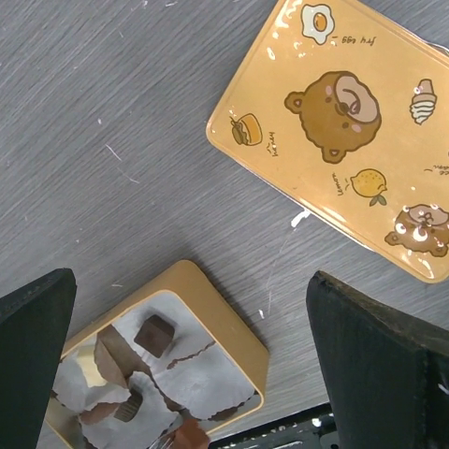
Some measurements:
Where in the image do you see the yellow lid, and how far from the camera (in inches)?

(402, 140), 9.7 inches

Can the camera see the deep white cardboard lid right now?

no

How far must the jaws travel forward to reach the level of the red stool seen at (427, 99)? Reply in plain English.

I'd need a view that shows the red stool, and this one doesn't.

